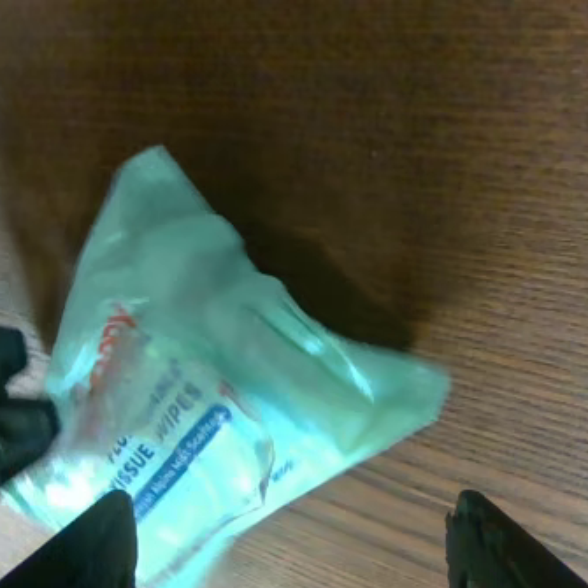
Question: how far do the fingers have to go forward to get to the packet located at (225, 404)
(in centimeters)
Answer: 2.5 cm in the pointing direction.

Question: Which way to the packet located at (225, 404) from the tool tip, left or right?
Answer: Easy: left.

